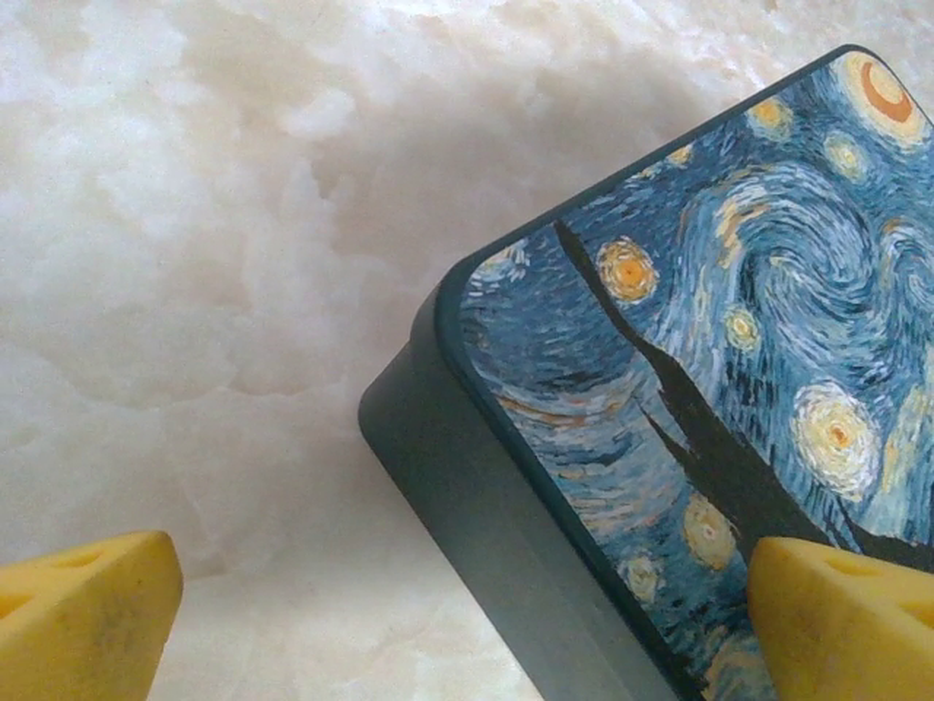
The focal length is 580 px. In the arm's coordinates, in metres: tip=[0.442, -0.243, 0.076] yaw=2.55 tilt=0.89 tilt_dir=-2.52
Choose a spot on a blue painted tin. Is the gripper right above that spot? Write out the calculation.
Blue painted tin: at (701, 365)
Going straight down, the gripper lands at: (368, 567)
Offset right in the picture: about 0.040 m
Offset up in the picture: about 0.034 m
Picture right, in the arm's axes = (cos(yaw), sin(yaw)) = (cos(2.55), sin(2.55)) = (-0.830, 0.558)
Picture up, in the arm's axes = (-sin(yaw), cos(yaw)) = (-0.558, -0.830)
Move = offset right * picture right + offset up * picture up = 0.040 * (-0.830, 0.558) + 0.034 * (-0.558, -0.830) = (-0.052, -0.006) m
New position = tip + move = (0.442, -0.243) + (-0.052, -0.006) = (0.390, -0.249) m
Distance to move = sqrt((-0.052)^2 + (-0.006)^2) = 0.052 m
Lined up (within 0.02 m)? 0.052 >= 0.02, so no
